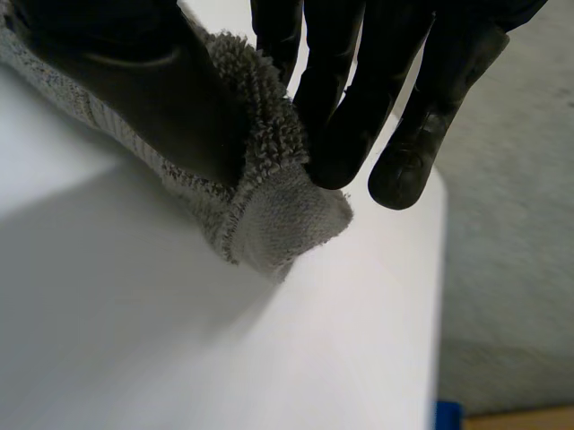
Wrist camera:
Q: I need to know which of the surface at (520, 120) and the surface at (467, 344) is farther from the camera. Answer in a sentence.
A: Between the surface at (520, 120) and the surface at (467, 344), the one lying at greater depth is the surface at (467, 344).
Q: is the camera less than 6.1 in away from the surface at (314, 397)
(yes/no)
A: no
Q: The surface at (402, 277) — depth? Answer in a sentence.
A: The distance from the camera to the surface at (402, 277) is 12.7 in.
Q: Tell me the distance between the camera and the surface at (282, 397). Tell me briefly.
A: The surface at (282, 397) sits 7.1 in from the camera.
Q: depth of the surface at (45, 351)
Answer in a sentence.
A: In camera coordinates, the surface at (45, 351) has a depth of 4.7 in.
